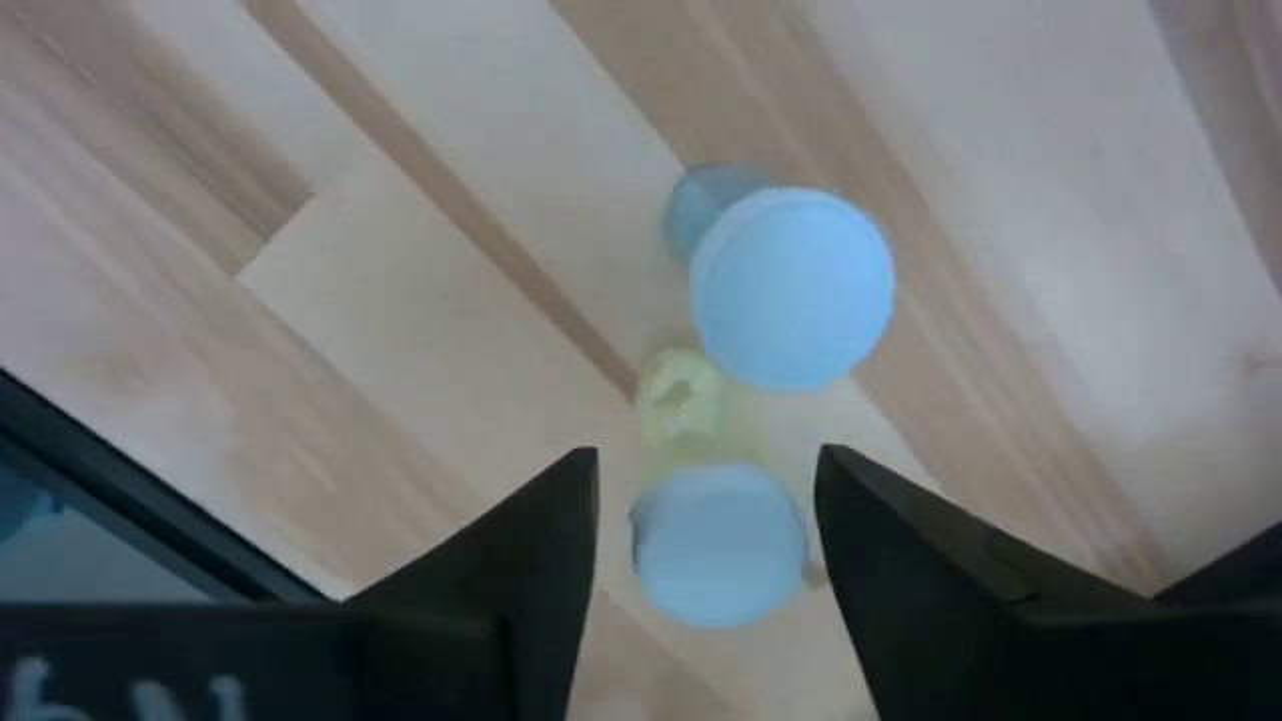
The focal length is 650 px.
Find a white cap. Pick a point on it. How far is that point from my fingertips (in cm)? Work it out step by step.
Where the fingertips would meet: pixel (708, 475), depth ≈ 10.9 cm
White cap: pixel (718, 527), depth ≈ 9.6 cm
Forward = object depth − fingertip depth = 9.6 − 10.9 = -1.3 cm
Right of the fingertips ≈ 0.0 cm
Down from the fingertips ≈ 0.6 cm
Straight-line distance = √(forward² + right² + down²) = √((-1.3)² + 0.0² + 0.6²) = 1.4 cm
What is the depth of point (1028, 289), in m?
0.151
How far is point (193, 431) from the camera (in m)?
0.155
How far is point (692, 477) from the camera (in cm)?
9.9
